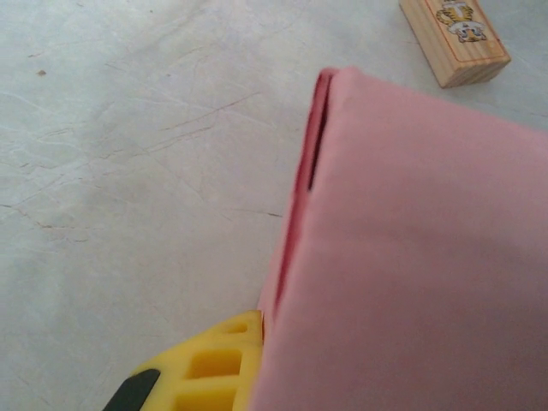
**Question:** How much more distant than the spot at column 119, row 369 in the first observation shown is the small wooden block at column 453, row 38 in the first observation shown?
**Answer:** 0.044 meters

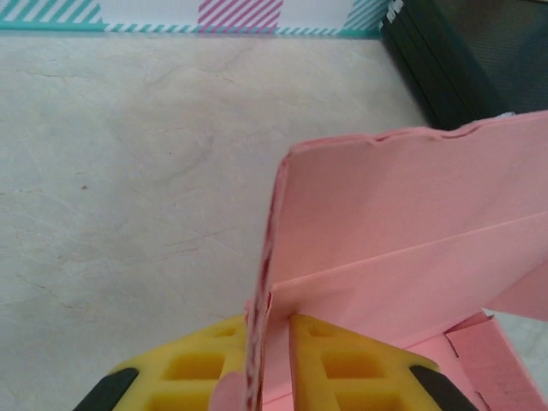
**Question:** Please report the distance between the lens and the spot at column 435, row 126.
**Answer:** 0.327 meters

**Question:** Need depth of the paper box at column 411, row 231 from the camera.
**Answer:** 0.089 meters

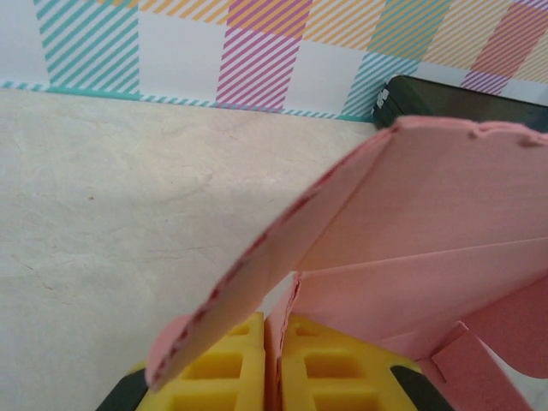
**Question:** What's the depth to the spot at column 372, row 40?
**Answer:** 0.402 meters

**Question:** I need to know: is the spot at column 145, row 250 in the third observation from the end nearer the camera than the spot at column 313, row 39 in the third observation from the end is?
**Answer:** yes

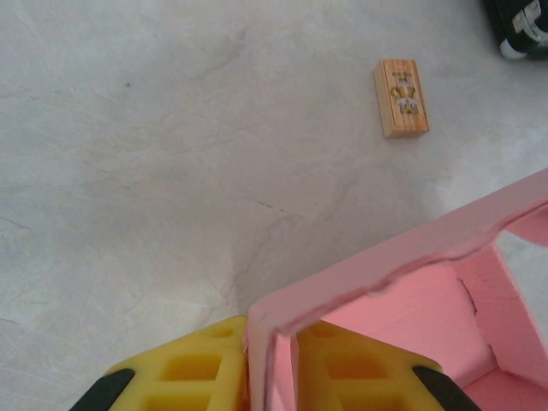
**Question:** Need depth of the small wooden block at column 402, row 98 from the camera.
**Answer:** 0.248 meters

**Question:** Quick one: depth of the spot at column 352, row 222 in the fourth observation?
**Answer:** 0.234 meters

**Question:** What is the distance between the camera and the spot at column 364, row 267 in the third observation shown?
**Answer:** 0.087 meters

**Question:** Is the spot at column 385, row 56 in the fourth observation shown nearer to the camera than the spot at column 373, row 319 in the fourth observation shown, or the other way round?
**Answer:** the spot at column 373, row 319 in the fourth observation shown

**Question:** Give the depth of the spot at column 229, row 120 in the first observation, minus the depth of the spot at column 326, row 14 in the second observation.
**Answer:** -0.225 meters

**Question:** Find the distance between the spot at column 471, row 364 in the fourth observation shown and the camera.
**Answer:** 0.220 meters

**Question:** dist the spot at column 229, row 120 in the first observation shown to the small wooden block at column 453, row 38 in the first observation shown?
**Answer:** 0.114 meters

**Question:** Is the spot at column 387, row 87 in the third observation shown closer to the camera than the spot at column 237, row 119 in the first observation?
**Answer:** no

